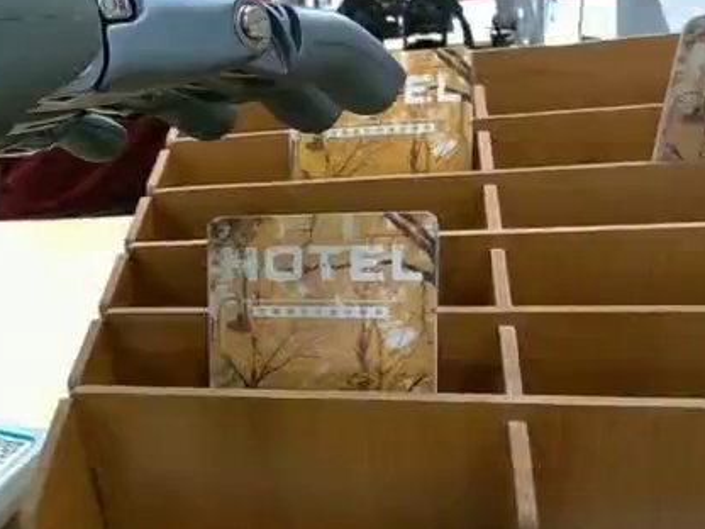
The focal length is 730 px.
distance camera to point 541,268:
0.185 m.
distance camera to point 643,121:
0.219 m.
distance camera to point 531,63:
0.243 m.
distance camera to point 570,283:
0.186 m.
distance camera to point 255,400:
0.150 m.
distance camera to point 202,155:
0.235 m.
